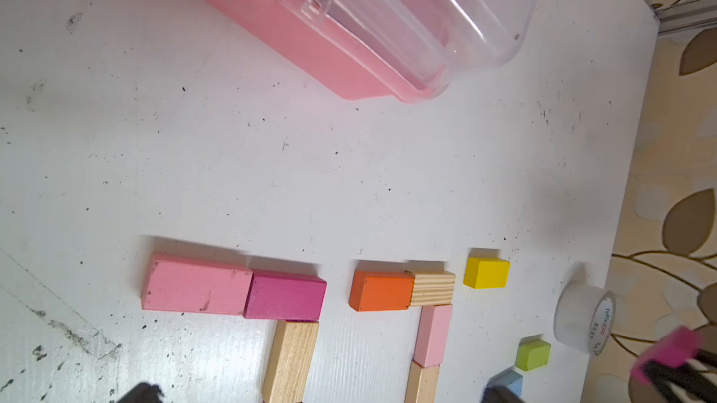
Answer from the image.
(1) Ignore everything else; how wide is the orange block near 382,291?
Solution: 3.2 cm.
